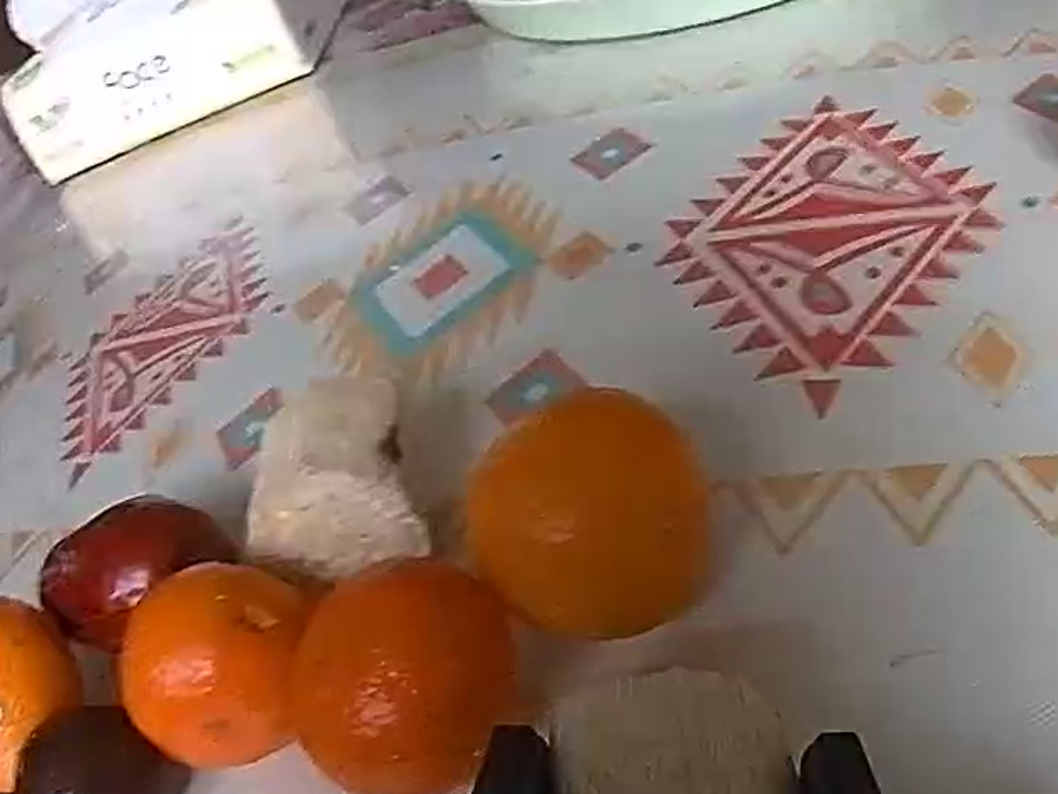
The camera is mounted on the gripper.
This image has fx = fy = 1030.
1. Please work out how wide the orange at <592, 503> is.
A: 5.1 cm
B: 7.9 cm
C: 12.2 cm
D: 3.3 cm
D: 3.3 cm
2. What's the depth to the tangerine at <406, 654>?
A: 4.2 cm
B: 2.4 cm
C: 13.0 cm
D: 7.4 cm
C: 13.0 cm
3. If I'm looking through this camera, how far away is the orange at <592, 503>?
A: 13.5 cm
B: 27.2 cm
A: 13.5 cm
